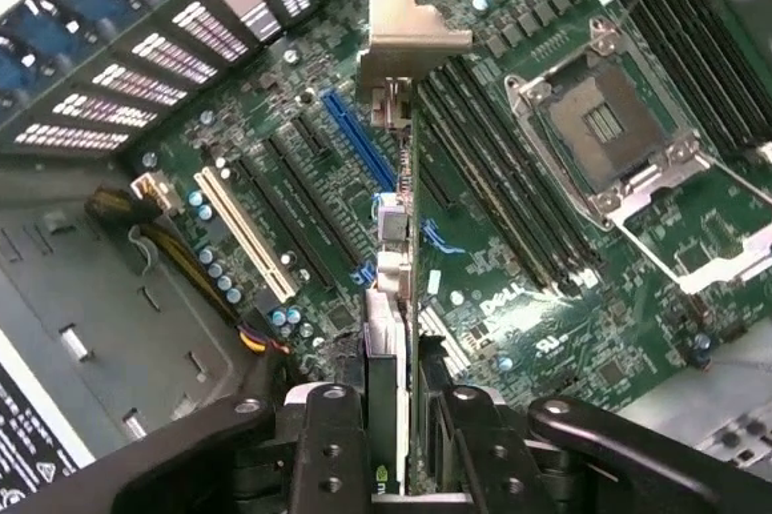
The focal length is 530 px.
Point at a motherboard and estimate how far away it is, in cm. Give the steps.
Position in the image: (571, 281)
Edges: (274, 332), (729, 13)
Span in pixels = sqrt((729 - 274)**2 + (332 - 13)**2) = 556 px
Real span ~ 30.7 cm
Distance from the camera = focal length * real span / span in pixels = 530 * 30.7 / 556 = 29.3 cm
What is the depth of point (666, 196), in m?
0.290
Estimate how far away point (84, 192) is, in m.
0.251
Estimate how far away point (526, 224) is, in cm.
29.0
